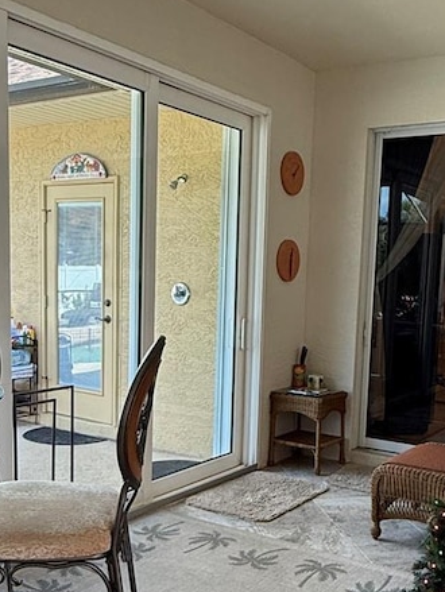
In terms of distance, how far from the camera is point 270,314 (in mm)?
4922

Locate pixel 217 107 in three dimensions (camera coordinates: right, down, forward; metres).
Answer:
(-0.03, -1.19, 4.47)

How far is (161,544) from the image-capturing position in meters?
3.39

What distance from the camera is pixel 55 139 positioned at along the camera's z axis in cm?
540

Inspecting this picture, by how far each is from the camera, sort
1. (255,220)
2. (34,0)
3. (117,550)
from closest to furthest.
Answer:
1. (117,550)
2. (34,0)
3. (255,220)

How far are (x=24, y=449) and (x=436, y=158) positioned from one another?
3.75 meters

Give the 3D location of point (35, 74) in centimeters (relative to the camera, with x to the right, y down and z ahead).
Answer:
(-96, -112, 366)

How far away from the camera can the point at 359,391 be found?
5190 millimetres

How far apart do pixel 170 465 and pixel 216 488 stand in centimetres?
34

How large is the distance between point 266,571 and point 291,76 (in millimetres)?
3458

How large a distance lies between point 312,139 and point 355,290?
1204mm

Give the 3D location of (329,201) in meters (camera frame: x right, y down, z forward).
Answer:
(0.82, -0.71, 5.28)

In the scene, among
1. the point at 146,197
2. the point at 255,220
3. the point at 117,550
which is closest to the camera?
the point at 117,550

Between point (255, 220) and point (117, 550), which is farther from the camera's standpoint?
point (255, 220)

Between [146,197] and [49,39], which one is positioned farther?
[146,197]

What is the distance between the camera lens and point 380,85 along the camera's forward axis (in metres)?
5.05

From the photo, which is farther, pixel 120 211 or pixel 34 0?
pixel 120 211

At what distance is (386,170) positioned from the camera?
5.22 m

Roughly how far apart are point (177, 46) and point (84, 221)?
1772mm

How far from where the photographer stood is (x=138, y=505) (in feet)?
12.6

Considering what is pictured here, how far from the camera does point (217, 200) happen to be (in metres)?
4.73

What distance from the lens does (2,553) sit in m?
1.68

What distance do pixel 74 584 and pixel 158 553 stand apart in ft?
1.61
